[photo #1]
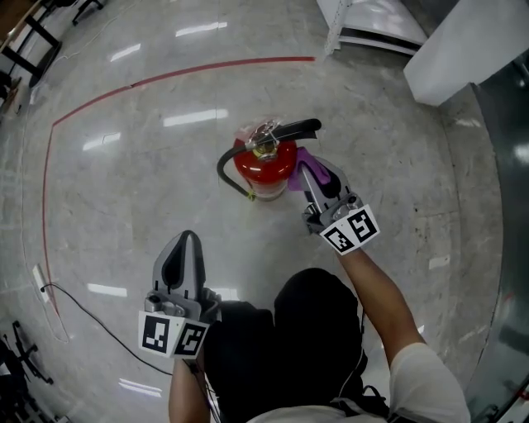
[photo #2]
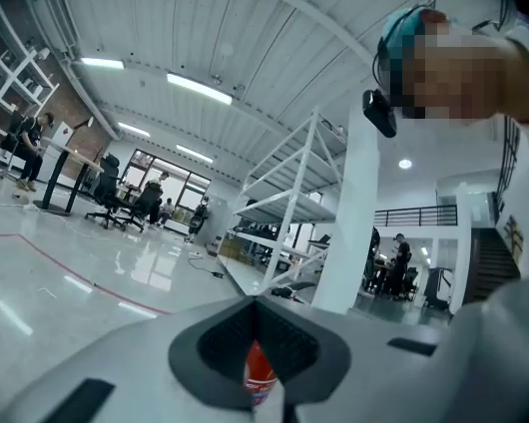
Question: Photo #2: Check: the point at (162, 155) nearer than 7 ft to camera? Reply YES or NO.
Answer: NO

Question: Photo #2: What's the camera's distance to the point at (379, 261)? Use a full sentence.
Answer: Relative to the camera, the point at (379, 261) sits at a depth of 10.9 ft.

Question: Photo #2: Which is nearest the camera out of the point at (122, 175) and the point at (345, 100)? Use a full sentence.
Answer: Depth-wise, of the point at (122, 175) and the point at (345, 100), the nearer is the point at (345, 100).

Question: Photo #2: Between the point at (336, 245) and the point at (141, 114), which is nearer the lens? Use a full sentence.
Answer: Out of the point at (141, 114) and the point at (336, 245), closest to the camera is the point at (336, 245).

